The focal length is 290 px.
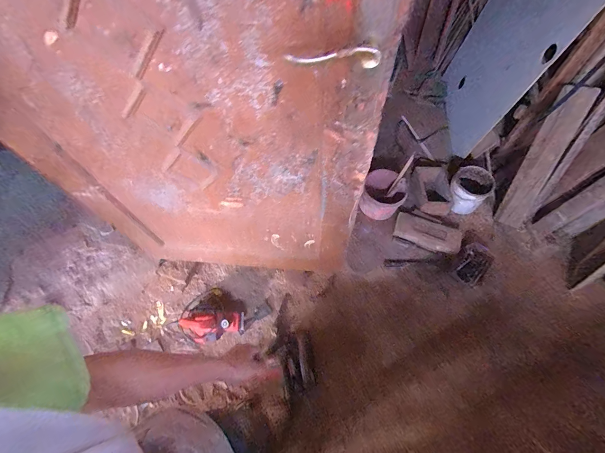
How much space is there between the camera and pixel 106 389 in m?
0.375

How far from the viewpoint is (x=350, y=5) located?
0.360 metres

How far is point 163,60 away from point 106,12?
8.4cm

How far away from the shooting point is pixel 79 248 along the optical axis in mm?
1267

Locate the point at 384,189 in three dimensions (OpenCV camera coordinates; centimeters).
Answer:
(40.3, -18.0, 143.2)

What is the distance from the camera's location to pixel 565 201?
4.172 ft

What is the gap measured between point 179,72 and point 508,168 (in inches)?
62.78

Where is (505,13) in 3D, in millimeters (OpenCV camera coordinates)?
(1021, -1072, 1469)

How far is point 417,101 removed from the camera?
1856mm

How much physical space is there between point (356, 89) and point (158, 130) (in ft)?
1.305

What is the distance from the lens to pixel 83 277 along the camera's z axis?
4.063ft

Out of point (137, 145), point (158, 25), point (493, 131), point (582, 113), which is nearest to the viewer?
point (158, 25)

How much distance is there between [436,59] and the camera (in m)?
1.769

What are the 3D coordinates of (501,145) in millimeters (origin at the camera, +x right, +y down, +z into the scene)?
(1009, -410, 1482)

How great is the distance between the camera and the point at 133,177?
752mm

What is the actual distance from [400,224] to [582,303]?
35.03 inches

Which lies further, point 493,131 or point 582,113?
point 493,131

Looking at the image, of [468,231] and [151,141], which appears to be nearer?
[151,141]

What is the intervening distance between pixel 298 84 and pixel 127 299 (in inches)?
48.43

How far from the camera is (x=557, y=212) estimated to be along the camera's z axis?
130.3cm

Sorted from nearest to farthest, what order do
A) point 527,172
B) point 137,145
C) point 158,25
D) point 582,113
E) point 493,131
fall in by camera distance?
point 158,25 → point 137,145 → point 582,113 → point 527,172 → point 493,131

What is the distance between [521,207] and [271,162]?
1.320 m
